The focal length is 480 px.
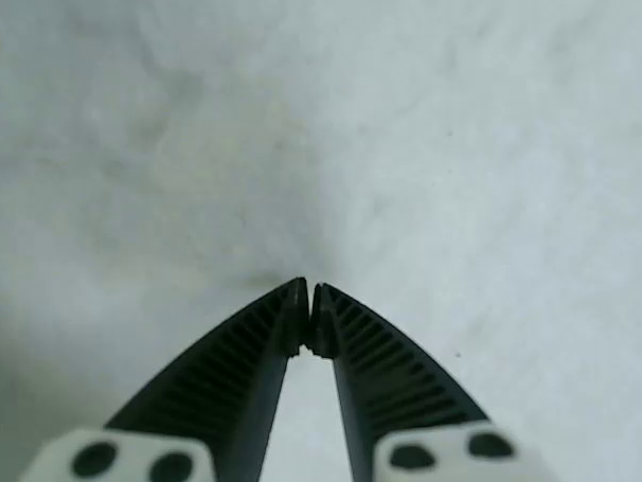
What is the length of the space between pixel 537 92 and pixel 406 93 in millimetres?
32

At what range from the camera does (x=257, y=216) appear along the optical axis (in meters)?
0.117

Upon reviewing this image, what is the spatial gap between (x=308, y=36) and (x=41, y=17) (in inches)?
2.25

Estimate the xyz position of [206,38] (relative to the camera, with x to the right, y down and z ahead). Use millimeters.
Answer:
(-25, -44, 106)

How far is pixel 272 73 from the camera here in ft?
0.356

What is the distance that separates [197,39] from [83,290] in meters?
0.066

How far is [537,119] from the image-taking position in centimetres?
11.6

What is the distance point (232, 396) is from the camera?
0.284 feet

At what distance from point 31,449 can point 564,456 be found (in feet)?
0.507

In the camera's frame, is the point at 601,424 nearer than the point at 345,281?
No

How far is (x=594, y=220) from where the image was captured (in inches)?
4.90

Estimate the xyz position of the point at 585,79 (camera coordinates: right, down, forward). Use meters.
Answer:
(0.064, -0.039, 0.114)

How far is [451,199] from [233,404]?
0.071m

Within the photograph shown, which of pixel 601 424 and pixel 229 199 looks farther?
pixel 601 424

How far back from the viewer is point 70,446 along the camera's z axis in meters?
0.070

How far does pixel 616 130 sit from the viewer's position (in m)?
0.118

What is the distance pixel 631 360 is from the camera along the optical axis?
138mm

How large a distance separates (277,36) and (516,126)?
61 millimetres

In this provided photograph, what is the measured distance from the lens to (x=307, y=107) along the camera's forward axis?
111mm

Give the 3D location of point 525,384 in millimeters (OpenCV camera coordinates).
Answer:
(59, 41, 138)
